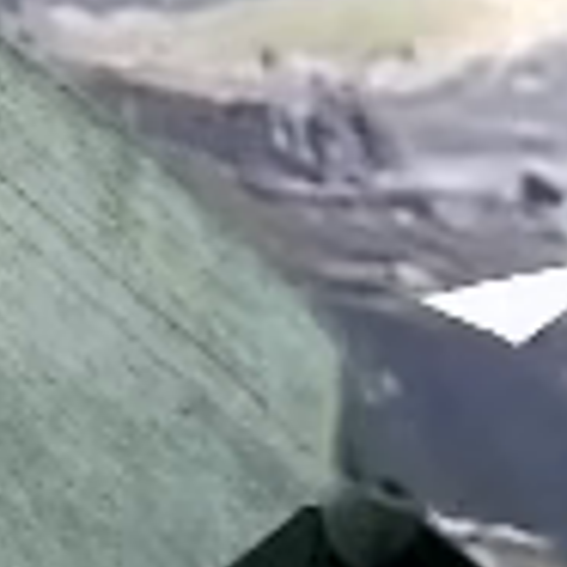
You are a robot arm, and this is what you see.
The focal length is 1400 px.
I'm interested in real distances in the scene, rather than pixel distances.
Measured point to point, the spot at pixel (484, 185) and the spot at pixel (228, 131) are 3.7 centimeters apart.
The z-distance from the camera to the spot at pixel (234, 137) is 18.6 centimeters.
The spot at pixel (228, 131) has a depth from the camera of 18.6 centimeters.
